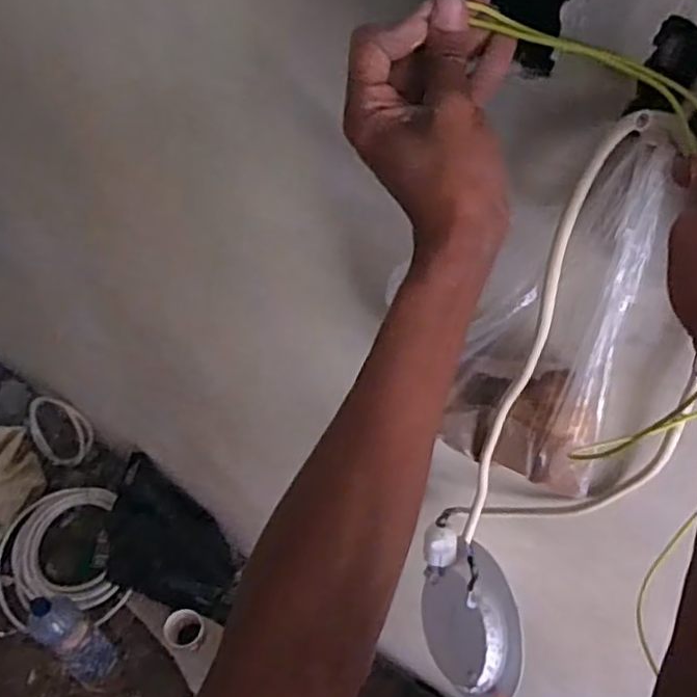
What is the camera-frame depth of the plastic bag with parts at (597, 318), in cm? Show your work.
Edges: (672, 143), (447, 445)
True span parallel to the image plane: about 25.1 cm
Span in pixels = sqrt((672 - 447)^2 + (445 - 143)^2) = 377 px
Focal length: about 700 px
Distance from the camera = focal length * true span / span in pixels = 700 * 25.1 / 377 = 46.6 cm
